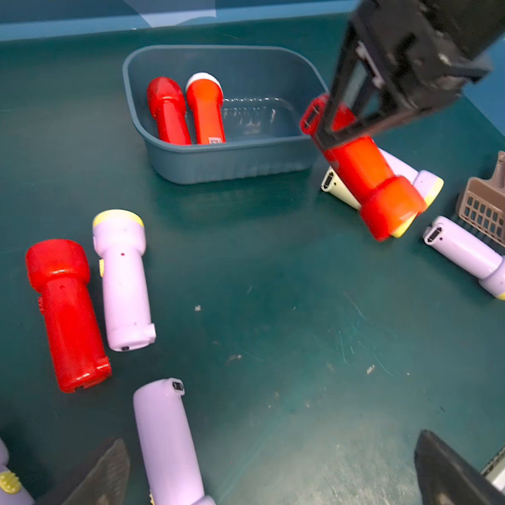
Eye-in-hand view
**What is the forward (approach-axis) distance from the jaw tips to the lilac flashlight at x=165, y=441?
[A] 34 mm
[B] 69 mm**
B

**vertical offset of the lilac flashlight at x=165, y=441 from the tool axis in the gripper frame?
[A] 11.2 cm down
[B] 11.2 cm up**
A

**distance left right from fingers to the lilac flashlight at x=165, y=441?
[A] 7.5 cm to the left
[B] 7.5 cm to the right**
A

